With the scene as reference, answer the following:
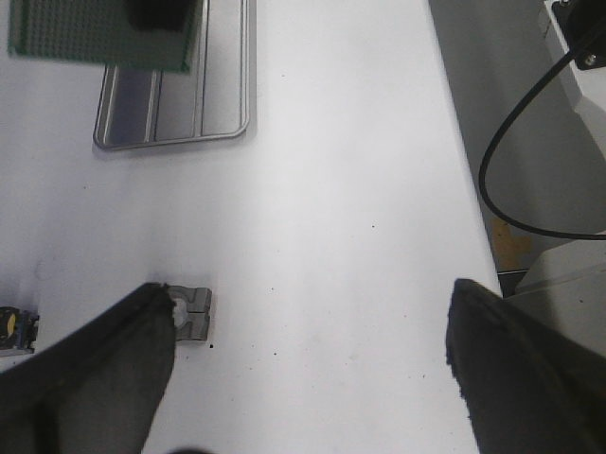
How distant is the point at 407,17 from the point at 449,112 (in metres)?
0.116

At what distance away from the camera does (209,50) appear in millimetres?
463

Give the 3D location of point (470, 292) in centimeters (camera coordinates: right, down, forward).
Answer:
(3.7, 2.0, 10.5)

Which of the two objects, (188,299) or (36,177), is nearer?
(188,299)

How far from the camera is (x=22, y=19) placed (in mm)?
207

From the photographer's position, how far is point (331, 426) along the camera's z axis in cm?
30.9

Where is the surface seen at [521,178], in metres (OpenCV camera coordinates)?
(0.543, -0.069, 1.167)

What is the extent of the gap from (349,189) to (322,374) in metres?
0.144

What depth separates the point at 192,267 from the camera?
14.55 inches

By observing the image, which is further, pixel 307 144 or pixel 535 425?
pixel 307 144

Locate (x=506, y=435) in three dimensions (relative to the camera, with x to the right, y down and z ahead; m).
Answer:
(0.038, 0.043, 0.088)

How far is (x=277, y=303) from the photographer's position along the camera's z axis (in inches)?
13.72

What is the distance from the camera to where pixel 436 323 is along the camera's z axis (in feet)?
1.075

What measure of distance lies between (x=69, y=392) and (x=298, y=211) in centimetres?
31.2

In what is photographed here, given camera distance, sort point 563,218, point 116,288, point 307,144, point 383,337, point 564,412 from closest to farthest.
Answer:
point 564,412 < point 383,337 < point 116,288 < point 307,144 < point 563,218

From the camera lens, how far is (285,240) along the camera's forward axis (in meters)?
0.369

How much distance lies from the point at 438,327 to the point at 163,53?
0.816 feet

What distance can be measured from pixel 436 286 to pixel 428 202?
67mm

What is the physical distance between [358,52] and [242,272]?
0.234 m

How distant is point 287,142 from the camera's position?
0.408 metres

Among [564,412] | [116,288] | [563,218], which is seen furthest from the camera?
[563,218]

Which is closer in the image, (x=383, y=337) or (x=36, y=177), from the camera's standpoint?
(x=383, y=337)

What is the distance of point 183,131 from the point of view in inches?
16.63
